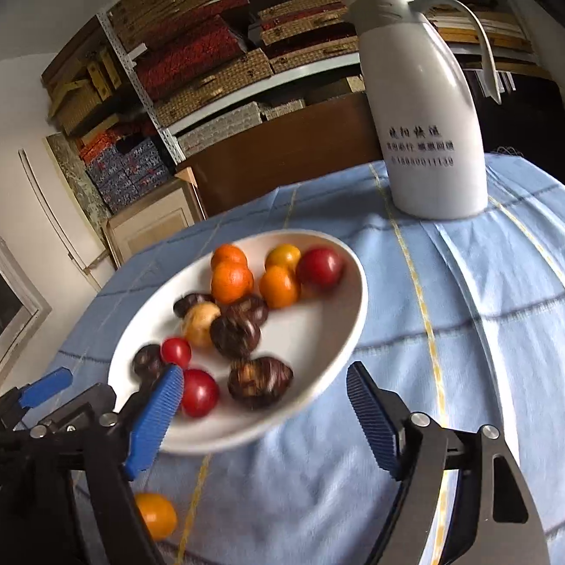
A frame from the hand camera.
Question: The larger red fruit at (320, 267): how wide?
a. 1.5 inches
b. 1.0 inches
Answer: a. 1.5 inches

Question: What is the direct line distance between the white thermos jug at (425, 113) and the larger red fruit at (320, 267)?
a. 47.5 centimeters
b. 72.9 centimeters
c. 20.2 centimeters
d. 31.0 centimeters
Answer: c. 20.2 centimeters

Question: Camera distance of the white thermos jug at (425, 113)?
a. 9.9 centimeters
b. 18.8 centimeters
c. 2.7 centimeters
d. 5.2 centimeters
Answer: b. 18.8 centimeters

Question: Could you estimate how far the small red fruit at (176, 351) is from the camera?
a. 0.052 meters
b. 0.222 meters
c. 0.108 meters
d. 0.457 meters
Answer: b. 0.222 meters

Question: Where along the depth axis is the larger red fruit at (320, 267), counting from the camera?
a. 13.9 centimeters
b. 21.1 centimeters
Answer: b. 21.1 centimeters

